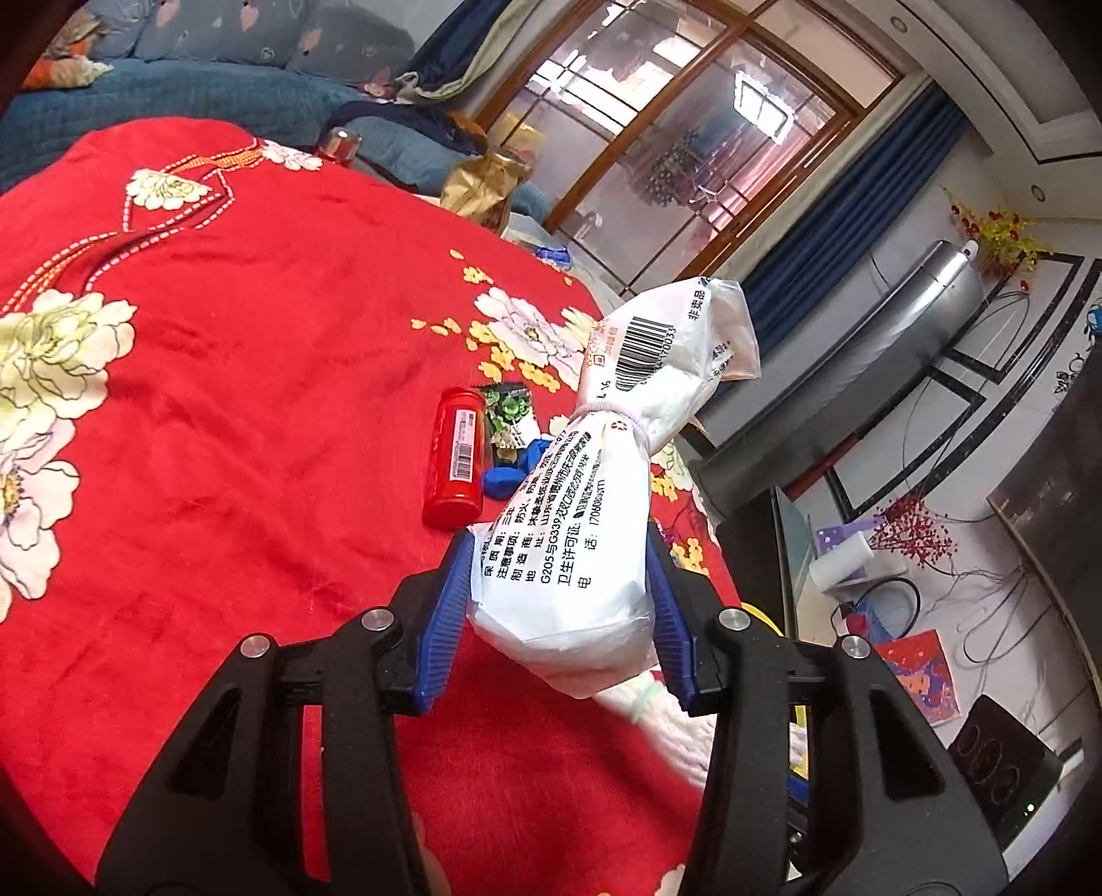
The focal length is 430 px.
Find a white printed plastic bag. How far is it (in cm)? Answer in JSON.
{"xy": [560, 598], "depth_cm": 9.8}
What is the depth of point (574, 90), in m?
1.890
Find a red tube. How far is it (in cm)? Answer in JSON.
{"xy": [453, 489], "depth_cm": 21.9}
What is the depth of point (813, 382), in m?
1.614
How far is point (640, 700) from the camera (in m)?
0.178
